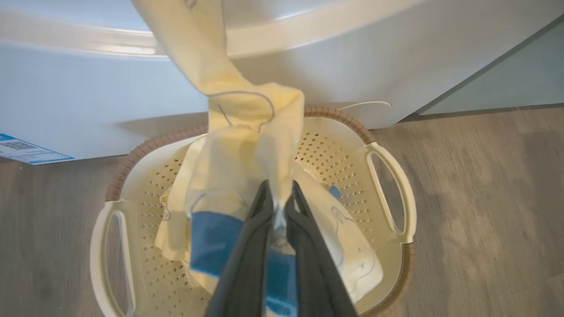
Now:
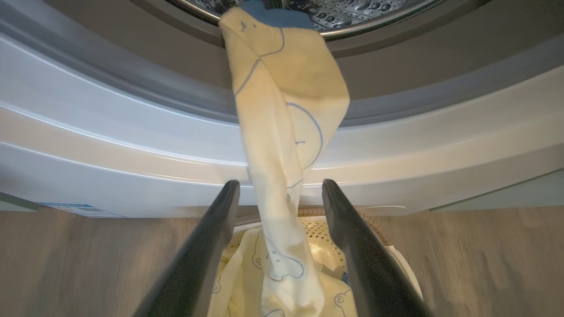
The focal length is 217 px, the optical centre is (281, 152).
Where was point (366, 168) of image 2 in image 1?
[324, 14]
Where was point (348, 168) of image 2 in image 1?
[299, 19]
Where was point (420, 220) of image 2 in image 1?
[408, 133]
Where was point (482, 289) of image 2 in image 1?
[476, 196]
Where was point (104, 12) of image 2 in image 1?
out of view
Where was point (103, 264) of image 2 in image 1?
[62, 213]
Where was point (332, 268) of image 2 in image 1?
[314, 188]
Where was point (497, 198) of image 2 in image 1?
[494, 83]
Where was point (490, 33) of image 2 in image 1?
out of view
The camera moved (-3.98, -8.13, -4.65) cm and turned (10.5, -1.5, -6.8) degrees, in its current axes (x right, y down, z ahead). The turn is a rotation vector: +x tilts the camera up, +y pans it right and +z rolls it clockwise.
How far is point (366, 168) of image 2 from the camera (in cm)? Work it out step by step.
In image 1: (324, 14)
Lens distortion: small
With the camera's turn undone = (324, 14) rotated by (-10.5, 1.5, 6.8) degrees = (338, 69)
Parallax in y = 69 - 168 = -99 px
Pixels from centre = 69 - 152 = -83 px
Depth = (focal length * move down - pixels from centre * move ahead) / parallax = (217 * (-8.13) - (-83) * (-4.65)) / (-99) = (-1764.21 - 385.95) / (-99) = -2150.16 / (-99) = 21.7 cm
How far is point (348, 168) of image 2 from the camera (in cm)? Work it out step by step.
In image 1: (299, 19)
Lens distortion: small
With the camera's turn undone = (299, 19) rotated by (-10.5, 1.5, 6.8) degrees = (315, 71)
Parallax in y = 71 - 168 = -97 px
Pixels from centre = 71 - 152 = -81 px
Depth = (focal length * move down - pixels from centre * move ahead) / parallax = (217 * (-8.13) - (-81) * (-4.65)) / (-97) = (-1764.21 - 376.65) / (-97) = -2140.86 / (-97) = 22.1 cm
